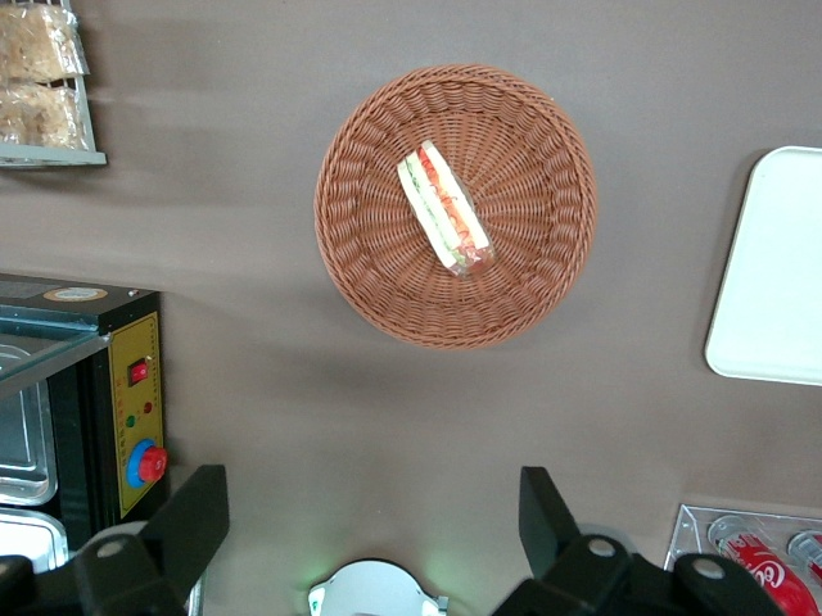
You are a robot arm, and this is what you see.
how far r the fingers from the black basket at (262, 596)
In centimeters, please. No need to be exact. I'd need a view that shows the black basket, and this one doesn't.
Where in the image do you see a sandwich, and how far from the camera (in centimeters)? (446, 212), 48 cm
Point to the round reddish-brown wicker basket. (374, 295)
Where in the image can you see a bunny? I can't see the bunny here.
